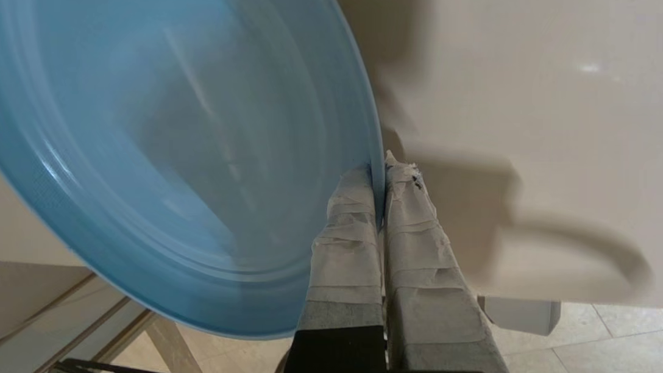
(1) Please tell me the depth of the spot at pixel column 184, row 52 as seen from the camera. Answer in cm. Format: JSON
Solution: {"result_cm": 19.0}
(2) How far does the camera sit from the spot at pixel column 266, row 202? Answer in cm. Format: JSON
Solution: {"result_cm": 20.6}
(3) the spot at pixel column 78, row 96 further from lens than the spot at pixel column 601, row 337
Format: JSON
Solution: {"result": false}
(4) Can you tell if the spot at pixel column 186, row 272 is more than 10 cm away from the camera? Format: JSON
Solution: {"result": true}
